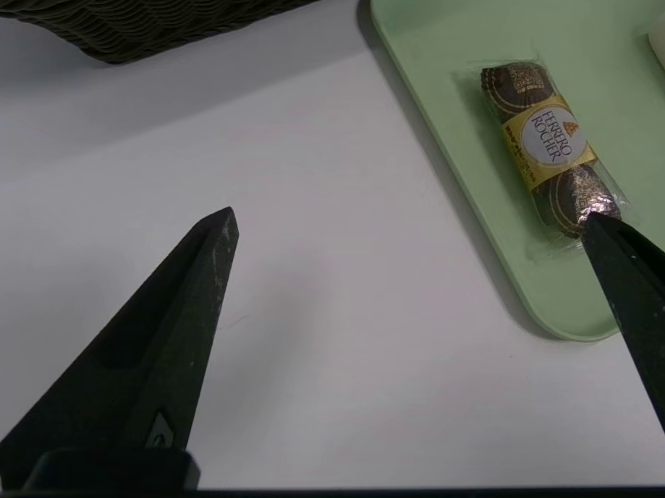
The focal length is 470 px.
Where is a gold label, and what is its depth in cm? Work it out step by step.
Pixel: (548, 146)
Edge pixels: (513, 157), (579, 125)
Apparent size = √((579 − 513)² + (157 − 125)²) = 73 px
Actual size ≈ 3.9 cm
Distance = focal length × actual size / apparent size = 470 × 3.9 / 73 = 25.1 cm
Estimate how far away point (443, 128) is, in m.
0.29
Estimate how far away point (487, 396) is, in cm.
25.3
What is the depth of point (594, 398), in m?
0.26
